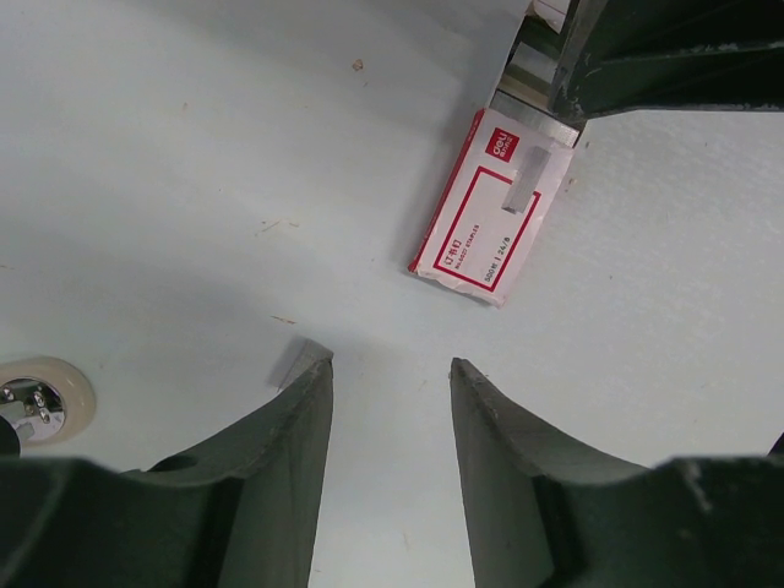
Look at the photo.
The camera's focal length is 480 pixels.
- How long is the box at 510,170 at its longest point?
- 66 mm.
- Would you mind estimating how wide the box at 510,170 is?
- 39 mm.
